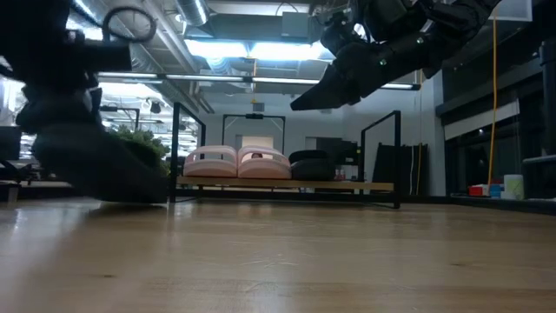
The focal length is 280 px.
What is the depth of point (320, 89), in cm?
40.4
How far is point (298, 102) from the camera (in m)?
0.41
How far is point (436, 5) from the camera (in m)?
0.37
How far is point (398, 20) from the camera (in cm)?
39.9
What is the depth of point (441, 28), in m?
0.39
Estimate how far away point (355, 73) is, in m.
0.33
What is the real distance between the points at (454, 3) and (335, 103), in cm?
20.9
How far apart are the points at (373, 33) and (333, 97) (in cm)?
12.0
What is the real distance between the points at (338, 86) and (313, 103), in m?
0.04
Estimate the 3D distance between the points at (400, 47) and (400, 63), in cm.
2.1
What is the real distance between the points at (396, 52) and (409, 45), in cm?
2.0
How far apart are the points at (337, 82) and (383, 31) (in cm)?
11.6
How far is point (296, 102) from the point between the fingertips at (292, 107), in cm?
1.2
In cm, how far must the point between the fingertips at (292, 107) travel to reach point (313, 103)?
3.3
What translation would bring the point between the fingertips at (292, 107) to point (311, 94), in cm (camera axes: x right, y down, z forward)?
2.7, -1.6, -1.6
